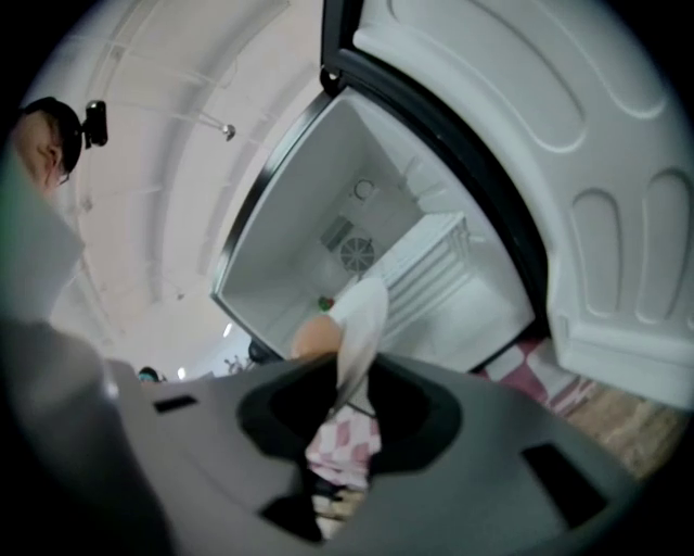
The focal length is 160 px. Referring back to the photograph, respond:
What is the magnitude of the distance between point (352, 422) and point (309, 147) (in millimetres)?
607

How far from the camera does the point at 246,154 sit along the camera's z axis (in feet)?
7.399

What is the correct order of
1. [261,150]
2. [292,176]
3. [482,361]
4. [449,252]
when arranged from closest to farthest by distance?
[292,176], [482,361], [449,252], [261,150]

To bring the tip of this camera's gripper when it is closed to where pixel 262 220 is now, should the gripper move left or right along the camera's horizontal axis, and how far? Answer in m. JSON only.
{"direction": "left", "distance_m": 0.116}

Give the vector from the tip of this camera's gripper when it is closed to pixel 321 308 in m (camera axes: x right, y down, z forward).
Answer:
(-0.063, 0.031, 0.285)

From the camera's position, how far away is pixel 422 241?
0.707 feet

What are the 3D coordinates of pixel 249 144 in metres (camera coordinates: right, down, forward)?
(-1.758, -2.277, 2.153)

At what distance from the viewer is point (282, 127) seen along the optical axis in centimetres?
214.6

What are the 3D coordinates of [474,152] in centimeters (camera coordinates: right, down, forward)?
(9.2, -9.0, 8.6)

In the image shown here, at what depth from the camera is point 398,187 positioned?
0.311 meters

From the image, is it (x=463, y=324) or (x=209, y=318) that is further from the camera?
(x=209, y=318)

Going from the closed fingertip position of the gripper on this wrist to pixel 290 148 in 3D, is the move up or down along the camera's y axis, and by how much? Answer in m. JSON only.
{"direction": "up", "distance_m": 0.198}

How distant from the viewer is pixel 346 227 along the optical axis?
0.379m

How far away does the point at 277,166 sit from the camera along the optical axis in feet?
0.535

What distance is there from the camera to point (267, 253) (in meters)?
0.298

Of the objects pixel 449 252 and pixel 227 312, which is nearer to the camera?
pixel 227 312

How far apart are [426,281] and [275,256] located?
367mm

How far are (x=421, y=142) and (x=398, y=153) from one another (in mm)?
46

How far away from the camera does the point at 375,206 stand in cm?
35.2

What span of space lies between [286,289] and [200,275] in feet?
13.815

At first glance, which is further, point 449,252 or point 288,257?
point 288,257

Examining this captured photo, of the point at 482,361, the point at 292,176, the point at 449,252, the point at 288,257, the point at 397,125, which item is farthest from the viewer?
the point at 288,257

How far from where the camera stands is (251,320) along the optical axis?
26.9cm

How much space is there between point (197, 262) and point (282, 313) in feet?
13.247

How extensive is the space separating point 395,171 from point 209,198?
368.2 cm

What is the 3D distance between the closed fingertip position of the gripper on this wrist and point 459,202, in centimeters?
19.5

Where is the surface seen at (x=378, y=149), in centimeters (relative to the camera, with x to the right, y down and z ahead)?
(4.3, -18.6, 20.6)
